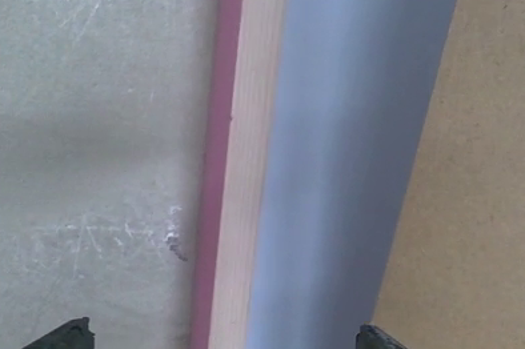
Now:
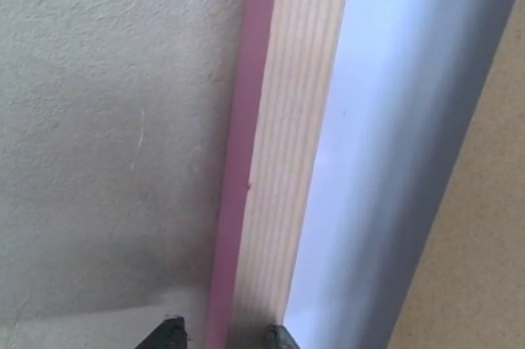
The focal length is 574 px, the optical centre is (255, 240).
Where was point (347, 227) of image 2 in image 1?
[295, 163]
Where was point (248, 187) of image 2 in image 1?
[228, 123]
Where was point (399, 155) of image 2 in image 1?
[327, 109]
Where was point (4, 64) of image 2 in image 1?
[62, 39]
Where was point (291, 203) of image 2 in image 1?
[257, 136]
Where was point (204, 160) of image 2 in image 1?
[194, 112]
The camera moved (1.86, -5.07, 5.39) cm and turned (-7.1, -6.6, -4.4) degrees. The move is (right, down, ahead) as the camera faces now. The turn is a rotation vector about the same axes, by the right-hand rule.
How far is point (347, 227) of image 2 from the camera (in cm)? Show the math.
Same point in image 1: (295, 163)
Lens distortion: small
Without the rotation = (295, 163) rotated by (7.1, 6.6, 4.4) degrees = (373, 93)
Parallax in y = 93 − 227 = -134 px
Pixels from centre = 93 − 240 = -147 px
Depth = (focal length × move down − pixels from centre × move ahead) ÷ parallax = (574 × (-5.07) − (-147) × 5.39) ÷ (-134) = (-2910.18 − (-792.33)) ÷ (-134) = -2117.85 ÷ (-134) = 15.8 cm
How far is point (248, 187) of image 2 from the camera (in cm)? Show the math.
Same point in image 1: (228, 123)
Lens distortion: small
Without the rotation = (228, 123) rotated by (7.1, 6.6, 4.4) degrees = (307, 47)
Parallax in y = 47 − 187 = -140 px
Pixels from centre = 47 − 240 = -193 px
Depth = (focal length × move down − pixels from centre × move ahead) ÷ parallax = (574 × (-5.07) − (-193) × 5.39) ÷ (-140) = (-2910.18 − (-1040.27)) ÷ (-140) = -1869.91 ÷ (-140) = 13.4 cm
